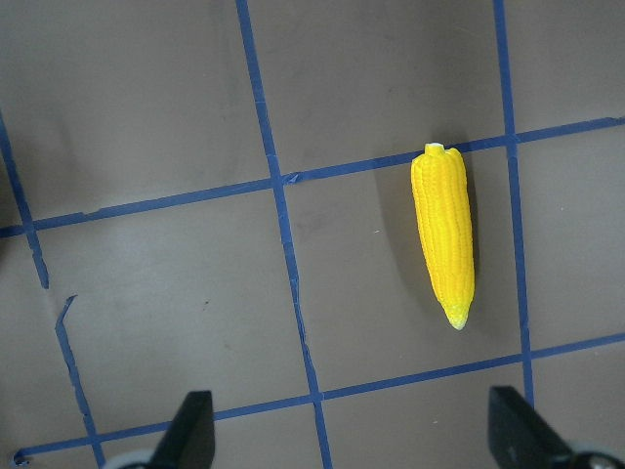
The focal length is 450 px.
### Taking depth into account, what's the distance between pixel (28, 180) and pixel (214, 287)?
8.1 inches

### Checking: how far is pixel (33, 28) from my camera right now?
16.0 inches

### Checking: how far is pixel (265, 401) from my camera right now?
19.8 inches

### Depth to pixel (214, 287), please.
18.5 inches

